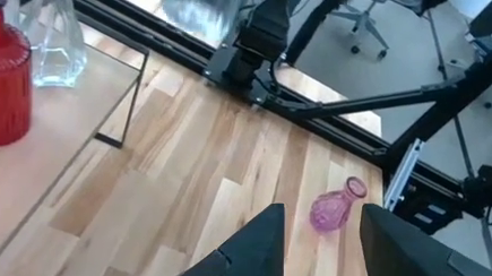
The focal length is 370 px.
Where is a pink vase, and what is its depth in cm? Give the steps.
Pixel: (334, 203)
Edges: (328, 194), (348, 214)
Span in the image = sqrt((348 - 328)^2 + (214 - 194)^2) = 28 px
True span ≈ 4.6 cm
Distance = focal length * true span / span in the image = 370 * 4.6 / 28 = 60.8 cm
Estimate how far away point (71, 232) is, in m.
0.430
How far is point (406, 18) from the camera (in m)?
4.418
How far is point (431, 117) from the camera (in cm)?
70.0
